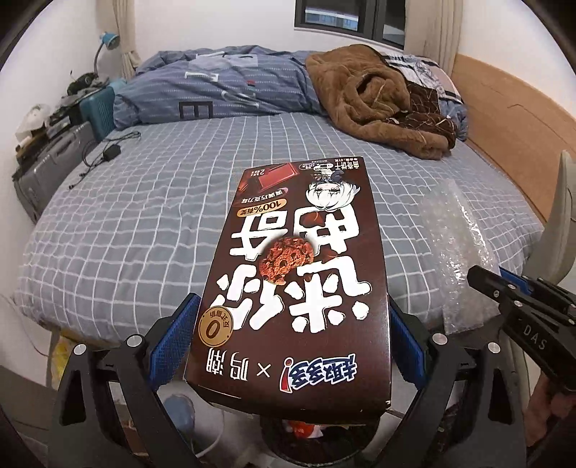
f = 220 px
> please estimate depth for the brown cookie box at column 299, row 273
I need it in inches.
about 3.6 in
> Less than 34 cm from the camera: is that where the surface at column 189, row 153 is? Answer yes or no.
no
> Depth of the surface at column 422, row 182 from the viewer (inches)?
about 18.0 in
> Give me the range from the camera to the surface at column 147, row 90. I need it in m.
about 0.601 m
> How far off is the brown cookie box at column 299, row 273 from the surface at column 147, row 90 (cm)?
about 95.4 cm
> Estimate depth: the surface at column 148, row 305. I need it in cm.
about 23.5 cm
